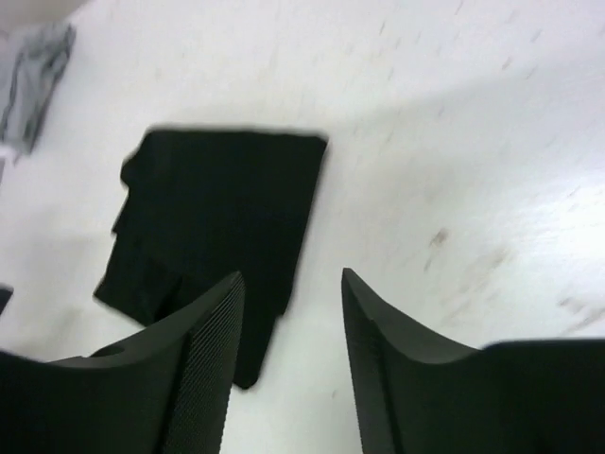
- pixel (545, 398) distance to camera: 1.2 inches
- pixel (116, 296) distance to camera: 14.6 inches
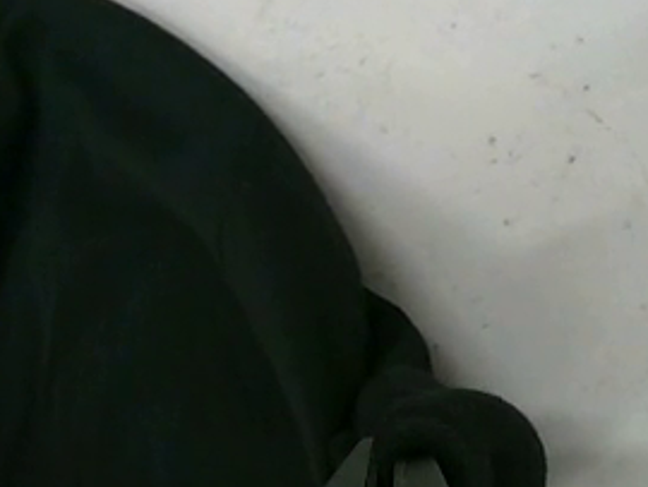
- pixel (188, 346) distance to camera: 13.5 inches
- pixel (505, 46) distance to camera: 9.9 inches
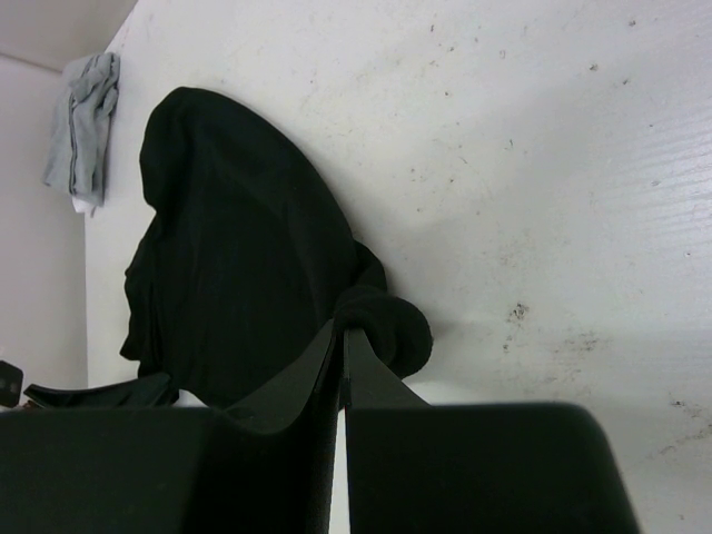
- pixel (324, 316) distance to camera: 10.2 inches
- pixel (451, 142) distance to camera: 9.0 inches
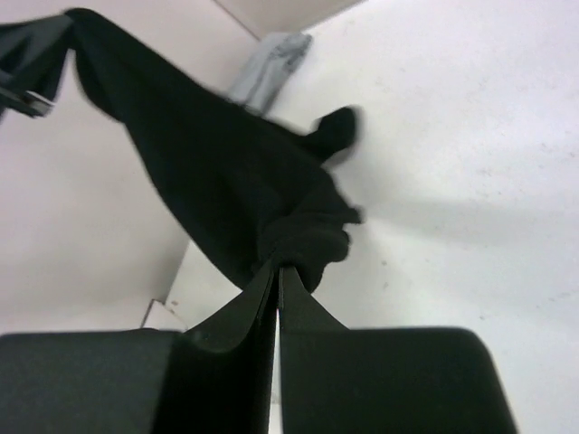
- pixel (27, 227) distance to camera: 26.8 inches
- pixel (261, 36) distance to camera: 37.4 inches
